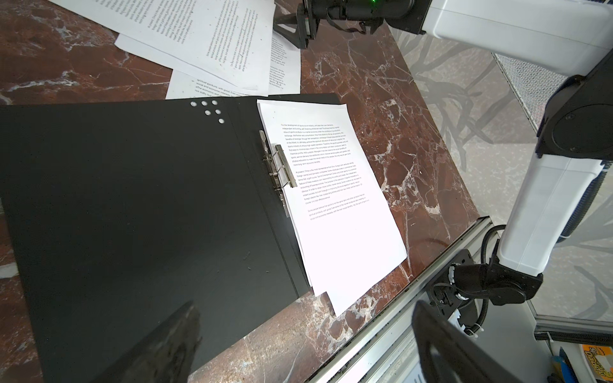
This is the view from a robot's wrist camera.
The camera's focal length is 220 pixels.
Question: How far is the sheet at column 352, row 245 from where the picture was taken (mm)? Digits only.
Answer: 374

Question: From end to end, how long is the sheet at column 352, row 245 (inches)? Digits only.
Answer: 13.4

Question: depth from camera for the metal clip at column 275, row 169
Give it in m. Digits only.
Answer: 0.340

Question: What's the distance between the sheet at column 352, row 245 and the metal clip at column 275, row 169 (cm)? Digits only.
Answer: 17.9

